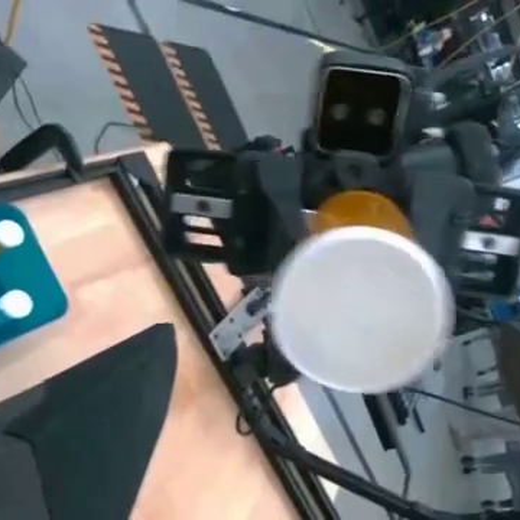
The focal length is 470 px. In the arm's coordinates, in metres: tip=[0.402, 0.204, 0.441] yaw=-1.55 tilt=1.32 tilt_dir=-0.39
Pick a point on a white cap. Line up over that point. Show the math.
White cap: pixel (363, 309)
Going straight down, the gripper lands at: (301, 359)
Error right in the picture ≈ 0.002 m
Error up in the picture ≈ 0.010 m
Picture right, in the arm's axes = (cos(yaw), sin(yaw)) = (cos(-1.55), sin(-1.55)) = (0.021, -1.000)
Picture up, in the arm's axes = (-sin(yaw), cos(yaw)) = (1.000, 0.021)
Move = error right × picture right + error up × picture up = 0.002 × (0.021, -1.000) + 0.010 × (1.000, 0.021) = (0.010, -0.002) m
New position = tip + move = (0.402, 0.204) + (0.010, -0.002) = (0.412, 0.202) m
Length of the move = √(0.010² + (-0.002)²) = 0.010 m
Already lined up (within 0.02 m)? 0.010 < 0.02, so yes
